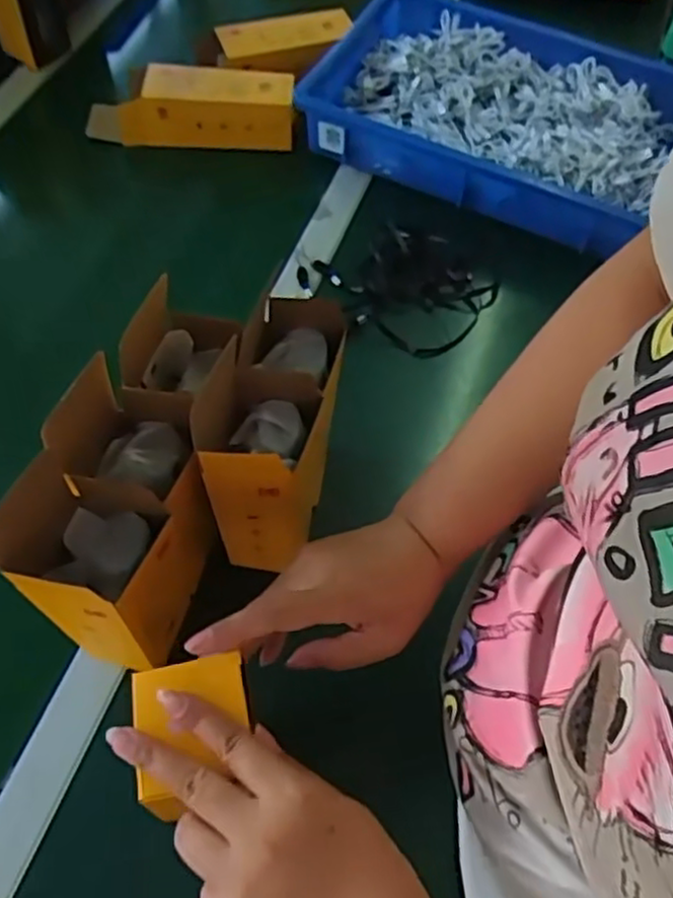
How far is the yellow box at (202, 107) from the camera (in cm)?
85.8
